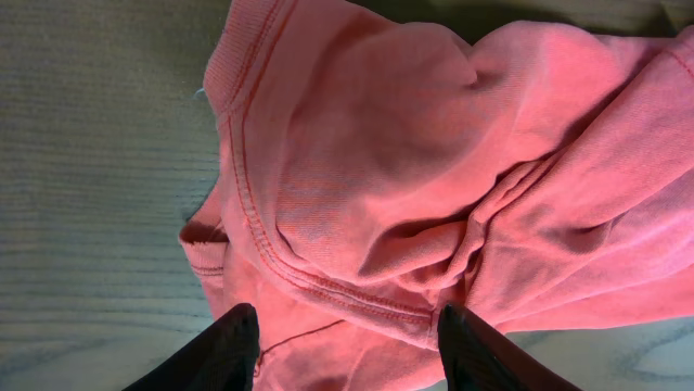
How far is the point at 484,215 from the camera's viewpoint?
16.3 cm

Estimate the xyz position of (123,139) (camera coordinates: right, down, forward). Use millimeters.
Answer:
(-105, -26, 162)

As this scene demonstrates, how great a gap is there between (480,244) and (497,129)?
5.3 centimetres

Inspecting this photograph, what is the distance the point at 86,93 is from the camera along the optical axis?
15.6 centimetres

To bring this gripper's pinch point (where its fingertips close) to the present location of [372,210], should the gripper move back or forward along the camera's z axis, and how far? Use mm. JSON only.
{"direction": "forward", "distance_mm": 51}

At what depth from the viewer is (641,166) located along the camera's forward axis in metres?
0.16

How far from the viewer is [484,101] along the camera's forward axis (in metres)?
0.14

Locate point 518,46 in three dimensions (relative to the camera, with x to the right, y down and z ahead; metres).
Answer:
(0.069, -0.062, 0.144)

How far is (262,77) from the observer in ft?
0.47

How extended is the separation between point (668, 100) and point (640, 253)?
76mm

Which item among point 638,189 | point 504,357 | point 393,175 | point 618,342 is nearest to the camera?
point 504,357

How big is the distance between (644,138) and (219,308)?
0.22 meters

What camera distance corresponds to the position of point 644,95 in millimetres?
156

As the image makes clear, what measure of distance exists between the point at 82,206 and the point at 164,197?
3.8 cm

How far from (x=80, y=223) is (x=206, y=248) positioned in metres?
0.06

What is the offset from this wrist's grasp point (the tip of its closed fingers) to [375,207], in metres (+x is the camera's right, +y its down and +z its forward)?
(0.012, -0.029, 0.051)

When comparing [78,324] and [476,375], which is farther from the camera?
[78,324]

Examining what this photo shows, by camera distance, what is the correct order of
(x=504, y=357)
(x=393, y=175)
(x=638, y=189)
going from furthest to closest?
(x=638, y=189) > (x=393, y=175) > (x=504, y=357)

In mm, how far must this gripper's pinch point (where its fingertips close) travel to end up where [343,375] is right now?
124

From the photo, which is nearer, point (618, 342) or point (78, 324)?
point (78, 324)

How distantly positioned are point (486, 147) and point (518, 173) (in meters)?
0.03

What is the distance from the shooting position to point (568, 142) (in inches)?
6.49

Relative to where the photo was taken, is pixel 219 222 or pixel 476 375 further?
pixel 219 222

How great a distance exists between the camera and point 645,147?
0.521 feet

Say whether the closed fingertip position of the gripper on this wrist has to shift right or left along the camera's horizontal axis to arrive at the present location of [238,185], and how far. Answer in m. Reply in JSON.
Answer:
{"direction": "left", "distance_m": 0.045}

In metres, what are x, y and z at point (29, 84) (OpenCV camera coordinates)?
(-0.140, -0.049, 0.152)

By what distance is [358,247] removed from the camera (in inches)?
5.92
